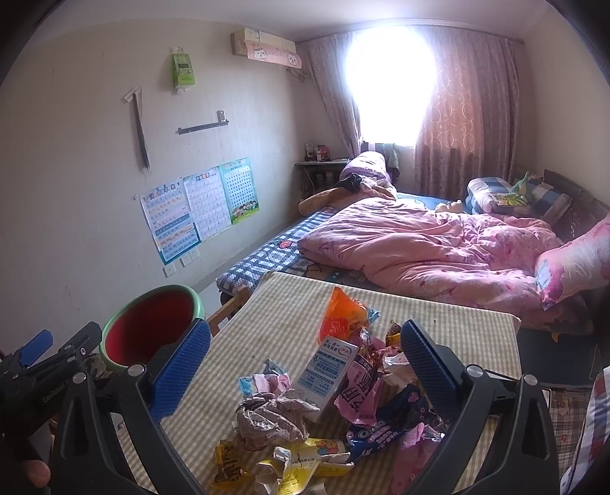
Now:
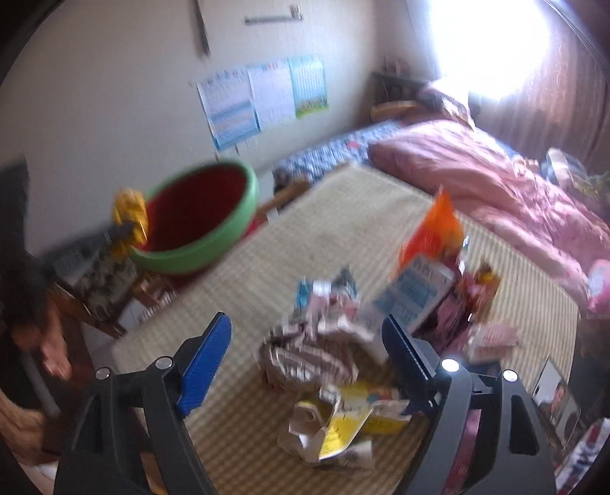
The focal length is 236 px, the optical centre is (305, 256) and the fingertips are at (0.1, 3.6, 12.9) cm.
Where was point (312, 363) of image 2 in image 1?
[273, 421]
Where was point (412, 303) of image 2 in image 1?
[328, 373]
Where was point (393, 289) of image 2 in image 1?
[311, 367]
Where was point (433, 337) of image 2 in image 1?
[352, 393]
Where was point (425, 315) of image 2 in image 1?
[340, 379]
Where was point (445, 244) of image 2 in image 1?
[353, 321]
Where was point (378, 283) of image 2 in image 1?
[306, 364]
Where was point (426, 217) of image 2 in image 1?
[327, 308]
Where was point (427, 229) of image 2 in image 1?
[331, 317]
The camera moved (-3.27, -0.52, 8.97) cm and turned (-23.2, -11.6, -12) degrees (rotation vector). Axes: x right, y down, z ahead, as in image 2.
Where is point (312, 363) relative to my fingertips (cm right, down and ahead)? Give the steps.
Match in image 1: (273, 421)
Lens distortion: too large to triangulate
Depth by eye ≈ 17.7 cm
Right of the camera ≈ 0.6 cm
Down from the camera ≈ 8.7 cm
Offset = (right, down, depth) - fingertips = (0.6, 8.7, 17.7) - (0.1, 3.6, 12.9) = (0.5, 5.1, 4.8) cm
Between the fingers? no
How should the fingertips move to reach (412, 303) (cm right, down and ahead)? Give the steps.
Match in image 1: (328, 373)
Lens distortion: too large to triangulate
Depth by eye ≈ 19.2 cm
Right of the camera ≈ 9.6 cm
Down from the camera ≈ 4.2 cm
Offset = (right, down, depth) - fingertips = (9.6, 4.2, 19.2) - (0.1, 3.6, 12.9) = (9.5, 0.6, 6.3) cm
Between the fingers? no
